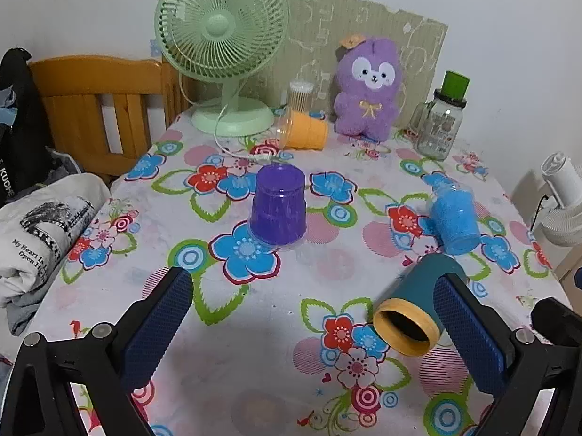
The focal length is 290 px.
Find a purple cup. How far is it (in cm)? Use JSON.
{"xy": [278, 207], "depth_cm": 30.4}
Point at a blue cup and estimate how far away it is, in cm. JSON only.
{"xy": [455, 219], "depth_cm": 35.3}
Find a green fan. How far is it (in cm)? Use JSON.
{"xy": [222, 48], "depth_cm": 39.5}
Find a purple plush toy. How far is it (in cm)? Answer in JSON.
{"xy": [368, 88], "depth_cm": 55.0}
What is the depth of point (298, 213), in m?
0.319
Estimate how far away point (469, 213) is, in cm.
35.1
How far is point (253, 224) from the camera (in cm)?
33.0
